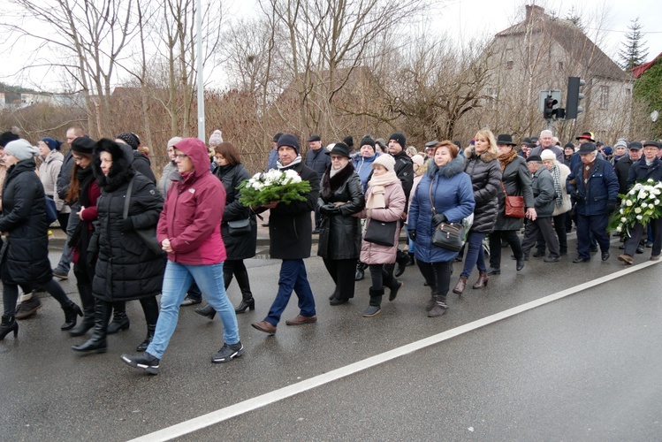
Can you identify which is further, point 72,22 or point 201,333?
point 72,22

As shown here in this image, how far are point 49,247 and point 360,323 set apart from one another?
720cm

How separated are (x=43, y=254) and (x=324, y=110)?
483 inches

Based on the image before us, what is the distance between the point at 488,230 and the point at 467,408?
143 inches

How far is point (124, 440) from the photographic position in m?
3.52

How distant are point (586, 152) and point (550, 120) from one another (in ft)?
17.9

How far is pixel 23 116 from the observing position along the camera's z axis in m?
23.2

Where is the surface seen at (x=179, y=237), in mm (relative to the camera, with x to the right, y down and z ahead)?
(-1241, 134, 4414)

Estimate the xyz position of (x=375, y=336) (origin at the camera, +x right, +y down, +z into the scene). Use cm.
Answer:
(45, 118, 552)

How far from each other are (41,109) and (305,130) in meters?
15.0

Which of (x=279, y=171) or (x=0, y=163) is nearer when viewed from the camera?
(x=279, y=171)

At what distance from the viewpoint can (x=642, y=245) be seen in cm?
1033

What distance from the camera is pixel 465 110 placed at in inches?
609

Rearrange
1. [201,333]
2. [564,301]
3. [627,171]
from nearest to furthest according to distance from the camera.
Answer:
1. [201,333]
2. [564,301]
3. [627,171]

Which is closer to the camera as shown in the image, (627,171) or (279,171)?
(279,171)

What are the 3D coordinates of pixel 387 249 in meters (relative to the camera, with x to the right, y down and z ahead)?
(0.64, 0.33, 6.11)

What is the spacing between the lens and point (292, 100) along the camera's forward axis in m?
21.0

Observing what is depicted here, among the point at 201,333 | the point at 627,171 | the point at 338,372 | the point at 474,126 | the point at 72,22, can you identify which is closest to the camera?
the point at 338,372

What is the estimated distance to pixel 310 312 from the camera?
5.88 meters

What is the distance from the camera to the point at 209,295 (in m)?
4.71

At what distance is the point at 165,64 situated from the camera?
20.7 meters

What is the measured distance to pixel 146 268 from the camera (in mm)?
4902

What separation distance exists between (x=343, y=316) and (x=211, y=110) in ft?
60.9
